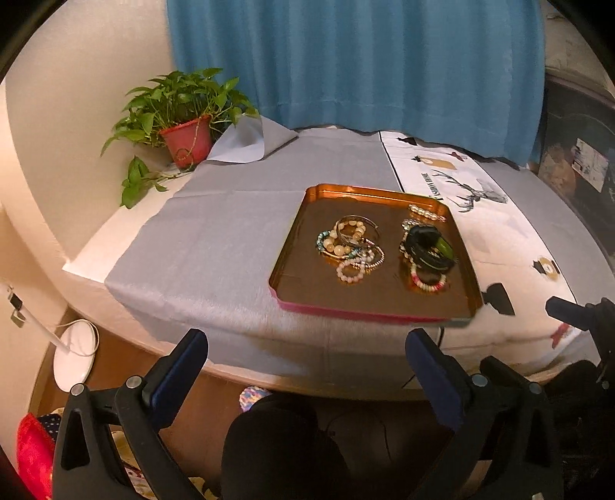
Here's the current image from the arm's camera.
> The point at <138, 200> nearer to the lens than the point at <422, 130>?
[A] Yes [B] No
[A]
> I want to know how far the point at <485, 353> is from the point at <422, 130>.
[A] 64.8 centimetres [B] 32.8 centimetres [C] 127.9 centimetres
[A]
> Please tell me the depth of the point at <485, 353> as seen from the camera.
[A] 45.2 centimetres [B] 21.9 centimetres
[B]
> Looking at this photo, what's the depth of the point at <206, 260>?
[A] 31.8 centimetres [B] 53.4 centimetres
[A]
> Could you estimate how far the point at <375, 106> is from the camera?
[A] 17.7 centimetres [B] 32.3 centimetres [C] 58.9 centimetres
[C]
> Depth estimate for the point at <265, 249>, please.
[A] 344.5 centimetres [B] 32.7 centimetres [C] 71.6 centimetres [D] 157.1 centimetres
[B]
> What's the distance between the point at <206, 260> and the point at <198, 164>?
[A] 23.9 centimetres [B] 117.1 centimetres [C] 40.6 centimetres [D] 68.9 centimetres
[C]
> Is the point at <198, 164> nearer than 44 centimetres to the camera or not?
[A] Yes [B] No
[B]
